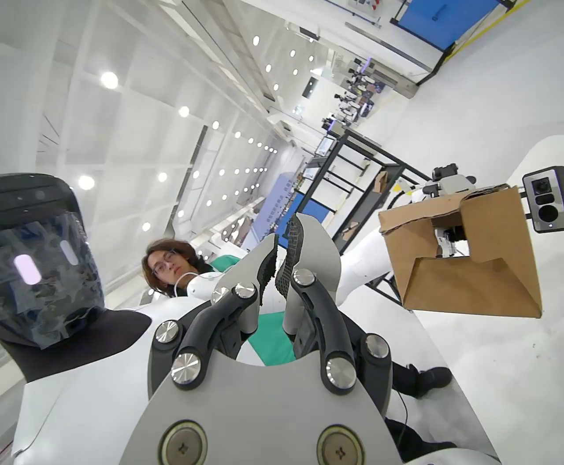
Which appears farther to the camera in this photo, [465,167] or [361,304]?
[361,304]

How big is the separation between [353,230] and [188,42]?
426.6 centimetres

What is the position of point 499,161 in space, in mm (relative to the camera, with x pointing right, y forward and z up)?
(1538, 1307, 453)

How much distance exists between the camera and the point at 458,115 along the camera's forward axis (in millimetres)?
2018

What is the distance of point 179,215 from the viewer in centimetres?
499.1

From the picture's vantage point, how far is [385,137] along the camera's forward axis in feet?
12.408

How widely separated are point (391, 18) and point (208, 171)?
4.384m

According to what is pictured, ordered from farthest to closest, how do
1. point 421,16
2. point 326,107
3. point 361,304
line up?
point 326,107 > point 421,16 > point 361,304

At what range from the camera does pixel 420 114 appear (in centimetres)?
290.8

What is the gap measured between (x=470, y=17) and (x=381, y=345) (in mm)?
4210

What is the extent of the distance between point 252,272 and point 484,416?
21.81 inches

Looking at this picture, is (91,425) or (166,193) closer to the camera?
(91,425)

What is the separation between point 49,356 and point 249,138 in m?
6.227

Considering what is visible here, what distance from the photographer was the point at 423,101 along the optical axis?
302.8 cm

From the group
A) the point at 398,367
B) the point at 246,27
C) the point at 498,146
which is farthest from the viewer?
the point at 246,27

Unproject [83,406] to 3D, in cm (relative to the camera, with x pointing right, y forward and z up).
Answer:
(-19.2, 19.9, -18.1)

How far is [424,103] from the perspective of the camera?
2.940 m

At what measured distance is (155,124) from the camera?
3.600m

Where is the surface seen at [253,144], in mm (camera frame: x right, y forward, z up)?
(-589, 6065, 2386)

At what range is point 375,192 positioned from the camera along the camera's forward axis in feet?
4.517

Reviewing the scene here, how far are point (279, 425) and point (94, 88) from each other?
4.065m

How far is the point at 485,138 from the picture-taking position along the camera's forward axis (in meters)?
1.526

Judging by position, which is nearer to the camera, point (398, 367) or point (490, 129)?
point (398, 367)
